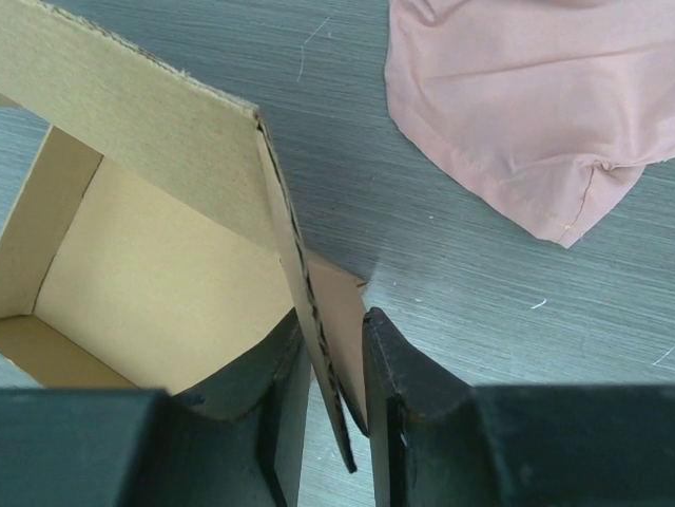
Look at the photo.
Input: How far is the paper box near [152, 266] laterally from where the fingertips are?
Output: Left by 16.0 cm
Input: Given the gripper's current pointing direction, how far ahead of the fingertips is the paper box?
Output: 16.3 cm
